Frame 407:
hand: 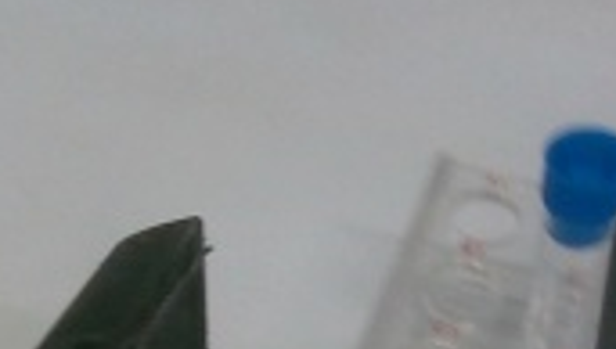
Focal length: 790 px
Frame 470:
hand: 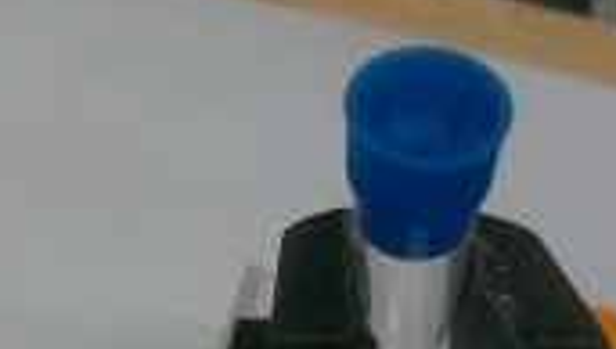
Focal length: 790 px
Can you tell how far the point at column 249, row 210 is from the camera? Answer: About 11.6 inches.
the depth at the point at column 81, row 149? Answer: I'd estimate 12.0 inches.
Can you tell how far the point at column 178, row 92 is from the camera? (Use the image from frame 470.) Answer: Approximately 13.3 inches.
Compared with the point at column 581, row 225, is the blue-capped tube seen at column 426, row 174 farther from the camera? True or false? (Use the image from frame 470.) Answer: False.
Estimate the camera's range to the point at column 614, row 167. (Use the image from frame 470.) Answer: 13.9 inches.
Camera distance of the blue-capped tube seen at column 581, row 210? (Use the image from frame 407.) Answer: About 5.5 inches.
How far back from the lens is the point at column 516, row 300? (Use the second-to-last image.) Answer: It's 6.9 inches away.
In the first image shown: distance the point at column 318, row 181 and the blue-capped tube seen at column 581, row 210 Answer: I'd say 6.5 inches.
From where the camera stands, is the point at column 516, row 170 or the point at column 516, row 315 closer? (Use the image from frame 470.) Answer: The point at column 516, row 315, I think.
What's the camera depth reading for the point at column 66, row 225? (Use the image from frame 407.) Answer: About 11.4 inches from the camera.
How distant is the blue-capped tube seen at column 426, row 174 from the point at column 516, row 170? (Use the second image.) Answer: My estimate is 11.3 inches.
